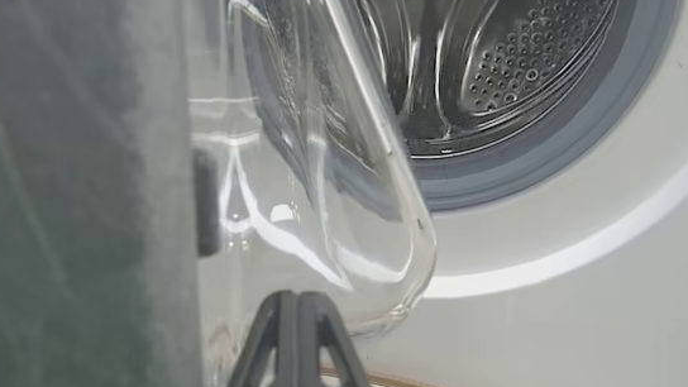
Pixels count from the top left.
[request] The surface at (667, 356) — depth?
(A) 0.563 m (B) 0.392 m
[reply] A
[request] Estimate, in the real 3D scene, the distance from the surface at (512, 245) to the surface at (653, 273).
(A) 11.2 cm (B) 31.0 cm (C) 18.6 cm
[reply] A
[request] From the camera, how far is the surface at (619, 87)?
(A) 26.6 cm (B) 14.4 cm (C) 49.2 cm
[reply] C
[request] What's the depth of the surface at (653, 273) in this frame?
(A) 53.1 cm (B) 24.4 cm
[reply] A
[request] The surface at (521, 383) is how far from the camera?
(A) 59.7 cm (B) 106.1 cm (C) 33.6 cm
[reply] A
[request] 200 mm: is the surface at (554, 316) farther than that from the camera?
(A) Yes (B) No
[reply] A
